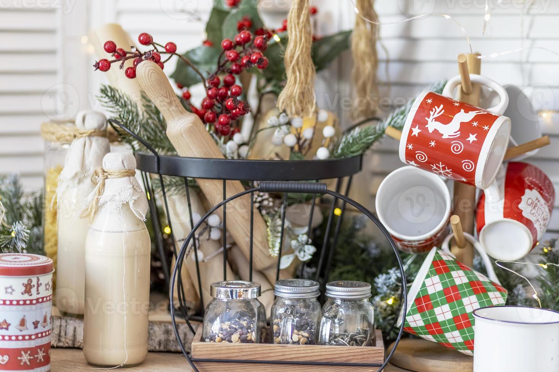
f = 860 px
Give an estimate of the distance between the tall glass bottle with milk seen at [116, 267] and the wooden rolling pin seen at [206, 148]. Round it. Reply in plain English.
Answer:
I'd say 6 inches.
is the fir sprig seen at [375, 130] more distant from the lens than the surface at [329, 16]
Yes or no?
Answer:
No.
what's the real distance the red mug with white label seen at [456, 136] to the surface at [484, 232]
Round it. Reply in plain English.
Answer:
Just about 5 inches.
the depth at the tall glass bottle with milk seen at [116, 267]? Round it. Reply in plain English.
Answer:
I'd say 35 inches.
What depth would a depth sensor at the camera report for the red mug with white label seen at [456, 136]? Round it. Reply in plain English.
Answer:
Somewhere near 34 inches.
